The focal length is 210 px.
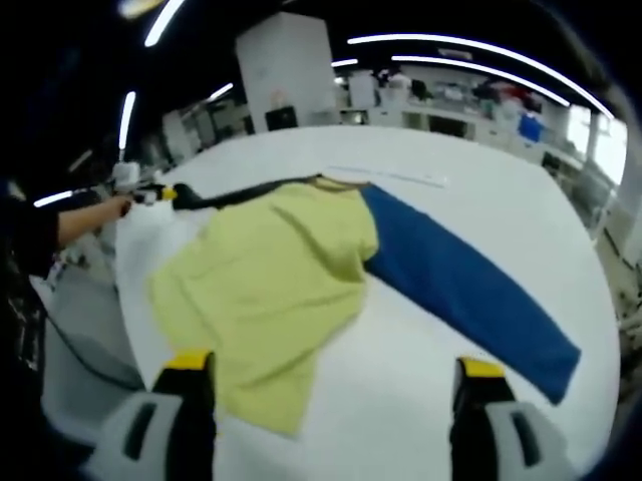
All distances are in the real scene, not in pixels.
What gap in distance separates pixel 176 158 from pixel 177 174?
4.50m

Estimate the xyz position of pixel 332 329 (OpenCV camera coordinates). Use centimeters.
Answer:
(0.3, 6.6, 19.0)

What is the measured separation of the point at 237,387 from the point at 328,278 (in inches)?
6.09

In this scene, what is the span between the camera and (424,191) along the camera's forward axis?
0.36 metres

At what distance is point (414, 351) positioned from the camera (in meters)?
0.17

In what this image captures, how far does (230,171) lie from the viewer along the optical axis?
0.66 meters

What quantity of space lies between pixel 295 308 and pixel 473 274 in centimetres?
21.3

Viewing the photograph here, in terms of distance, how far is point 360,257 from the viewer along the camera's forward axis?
0.23m

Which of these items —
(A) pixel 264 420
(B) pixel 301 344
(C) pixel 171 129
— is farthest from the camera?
(C) pixel 171 129

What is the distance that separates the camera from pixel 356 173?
0.45 m

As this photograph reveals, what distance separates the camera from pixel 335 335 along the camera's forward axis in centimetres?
19.3

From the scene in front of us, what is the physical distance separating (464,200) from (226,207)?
18.96 inches

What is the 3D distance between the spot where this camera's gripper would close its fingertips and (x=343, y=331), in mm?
69

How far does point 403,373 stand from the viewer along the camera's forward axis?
6.12 inches

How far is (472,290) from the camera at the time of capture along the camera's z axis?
198mm

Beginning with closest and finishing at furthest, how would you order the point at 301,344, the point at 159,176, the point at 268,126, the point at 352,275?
the point at 301,344 < the point at 352,275 < the point at 159,176 < the point at 268,126

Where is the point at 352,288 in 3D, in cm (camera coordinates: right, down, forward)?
(2.4, 3.0, 21.9)

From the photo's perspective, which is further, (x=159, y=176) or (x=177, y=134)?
(x=177, y=134)

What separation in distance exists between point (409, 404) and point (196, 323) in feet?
0.82

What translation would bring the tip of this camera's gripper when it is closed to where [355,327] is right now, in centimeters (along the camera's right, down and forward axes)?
(1.4, 1.1, 6.8)

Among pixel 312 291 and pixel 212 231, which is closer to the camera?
pixel 312 291

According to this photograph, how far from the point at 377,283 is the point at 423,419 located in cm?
15.2

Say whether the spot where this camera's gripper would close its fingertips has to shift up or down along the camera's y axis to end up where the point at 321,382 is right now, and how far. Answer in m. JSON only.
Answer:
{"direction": "down", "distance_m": 0.051}

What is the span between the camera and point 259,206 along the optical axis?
39.0 centimetres

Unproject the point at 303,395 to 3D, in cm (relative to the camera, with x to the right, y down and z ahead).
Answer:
(-2.2, 11.5, 15.0)

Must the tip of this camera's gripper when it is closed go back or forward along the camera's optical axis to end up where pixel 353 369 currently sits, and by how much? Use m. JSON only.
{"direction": "forward", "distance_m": 0.039}

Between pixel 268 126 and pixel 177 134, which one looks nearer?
pixel 268 126
